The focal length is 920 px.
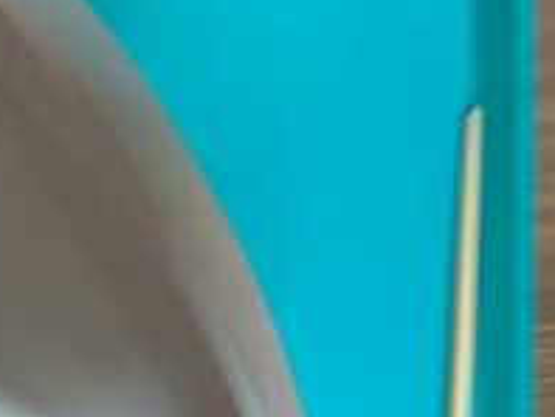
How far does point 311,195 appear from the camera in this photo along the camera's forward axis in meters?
0.31

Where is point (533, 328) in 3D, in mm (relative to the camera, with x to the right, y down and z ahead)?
(98, 46, 341)

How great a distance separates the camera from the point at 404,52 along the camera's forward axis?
31.4cm

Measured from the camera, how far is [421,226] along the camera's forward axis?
32.4cm

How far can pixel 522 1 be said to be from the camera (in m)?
0.31

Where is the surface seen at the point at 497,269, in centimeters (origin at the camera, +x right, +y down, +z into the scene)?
(7.9, 2.2, 32.5)

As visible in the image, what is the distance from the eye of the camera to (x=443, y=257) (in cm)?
32.7

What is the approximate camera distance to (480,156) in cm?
32.2

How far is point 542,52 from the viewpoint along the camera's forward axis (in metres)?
0.33

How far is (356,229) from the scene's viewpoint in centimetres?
31.9

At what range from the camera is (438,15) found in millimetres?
315
